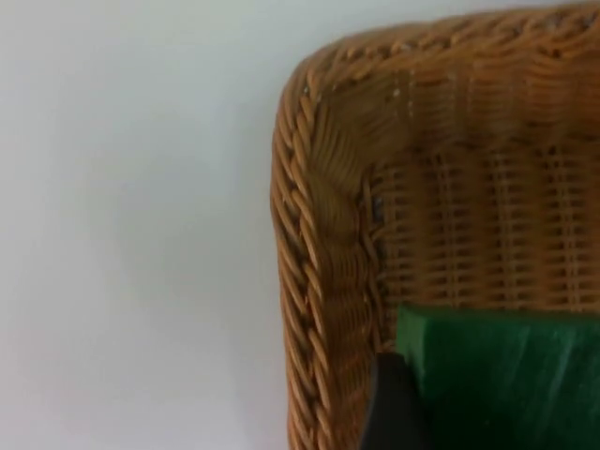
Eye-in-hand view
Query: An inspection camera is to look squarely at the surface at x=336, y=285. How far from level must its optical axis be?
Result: About 16°
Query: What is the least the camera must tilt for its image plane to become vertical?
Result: About 81°
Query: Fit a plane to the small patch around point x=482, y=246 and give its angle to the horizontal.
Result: About 1°
